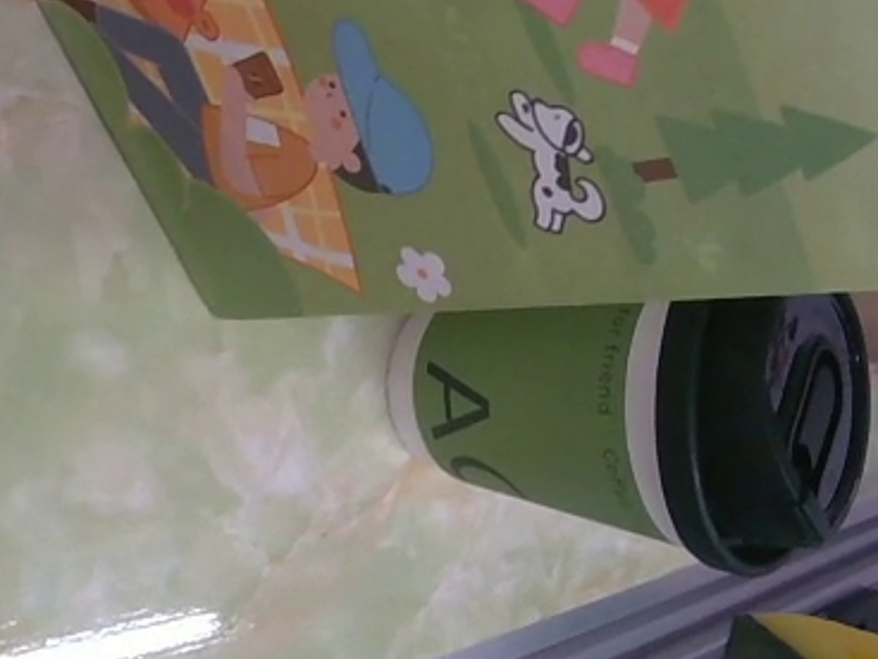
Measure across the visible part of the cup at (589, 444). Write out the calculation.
True span ≈ 13.0 cm
Edges: (414, 453), (867, 430)
Span in the image = √((867 − 414)² + (453 − 430)²) = 454 px
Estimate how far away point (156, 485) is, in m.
0.25
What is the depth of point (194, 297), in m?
0.26
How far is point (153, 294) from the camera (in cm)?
25.1
